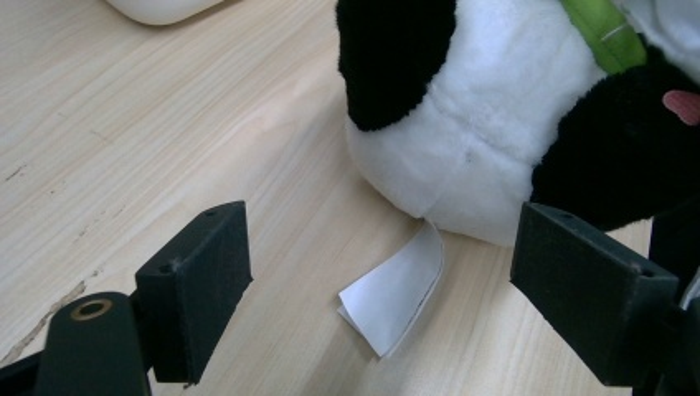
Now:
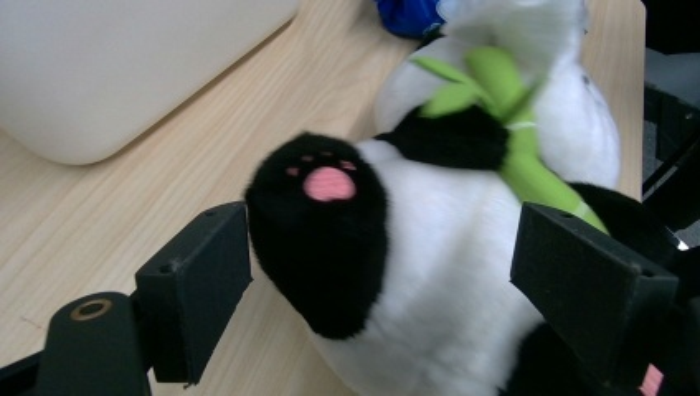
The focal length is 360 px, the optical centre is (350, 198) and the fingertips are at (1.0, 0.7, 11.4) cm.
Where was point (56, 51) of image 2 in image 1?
out of view
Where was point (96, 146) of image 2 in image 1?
[164, 8]
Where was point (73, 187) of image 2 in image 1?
[142, 44]
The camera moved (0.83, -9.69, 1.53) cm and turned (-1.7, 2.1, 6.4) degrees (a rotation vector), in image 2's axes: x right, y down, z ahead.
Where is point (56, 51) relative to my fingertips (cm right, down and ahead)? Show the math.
Match in image 1: out of view, so can't triangulate
Estimated depth ~ 17.3 cm
Right of the camera ~ -14.3 cm
Down from the camera ~ -7.1 cm
Offset = (right, down, depth) - fingertips = (-14.3, -7.1, 17.3) - (1.0, 0.7, 11.4) = (-15.3, -7.8, 5.9) cm
If I closed now, would that point be between the fingertips? no
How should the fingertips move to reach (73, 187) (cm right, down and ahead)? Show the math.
Match in image 1: (142, 44)
Lens distortion: small
With the camera's turn undone = (142, 44) rotated by (1.7, -2.1, -6.4) degrees = (104, 53)
Parallax in y = 53 - 187 = -134 px
Pixels from centre = 53 - 198 = -145 px
Depth = (focal length * move down - pixels from centre * move ahead) / parallax = (360 * (-9.69) - (-145) * 1.53) / (-134) = (-3488.4 - (-221.85)) / (-134) = -3266.55 / (-134) = 24.4 cm
Right of the camera ~ -19.0 cm
Down from the camera ~ -0.8 cm
Offset = (right, down, depth) - fingertips = (-19.0, -0.8, 24.4) - (1.0, 0.7, 11.4) = (-20.0, -1.5, 13.0) cm
If I closed now, would that point be between the fingertips? no
